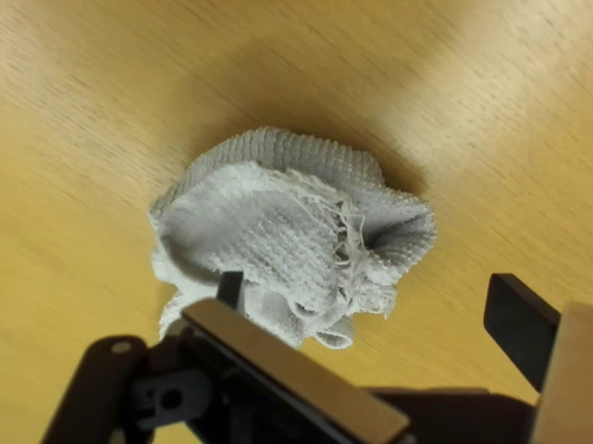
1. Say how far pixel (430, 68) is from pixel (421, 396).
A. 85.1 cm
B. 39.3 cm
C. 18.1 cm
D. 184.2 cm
C
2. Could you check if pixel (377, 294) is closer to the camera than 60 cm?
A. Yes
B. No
A
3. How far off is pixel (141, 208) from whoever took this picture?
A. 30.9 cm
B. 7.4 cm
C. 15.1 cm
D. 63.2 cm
A
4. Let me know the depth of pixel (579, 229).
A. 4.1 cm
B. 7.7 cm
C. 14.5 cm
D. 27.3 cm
D
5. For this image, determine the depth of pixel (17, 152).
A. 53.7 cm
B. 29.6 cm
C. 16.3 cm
B
